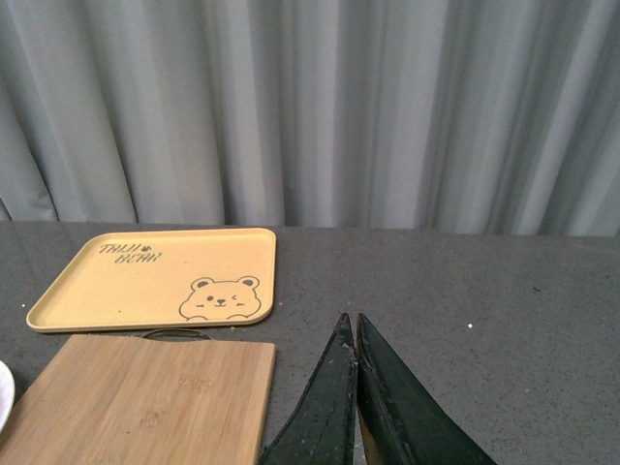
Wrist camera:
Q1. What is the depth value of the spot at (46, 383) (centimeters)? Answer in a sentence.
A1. It's 39.2 cm away.

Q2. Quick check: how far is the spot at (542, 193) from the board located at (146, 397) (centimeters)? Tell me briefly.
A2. approx 65.4 cm

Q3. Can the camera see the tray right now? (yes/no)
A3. Yes

